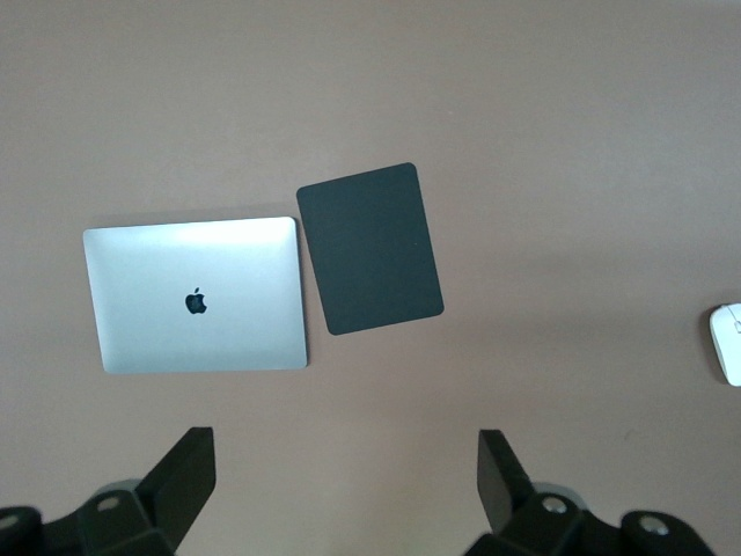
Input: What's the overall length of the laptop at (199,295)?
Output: 30 cm.
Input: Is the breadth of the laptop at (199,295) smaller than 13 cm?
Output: Nope.
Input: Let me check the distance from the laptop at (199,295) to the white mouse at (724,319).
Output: 70 cm.
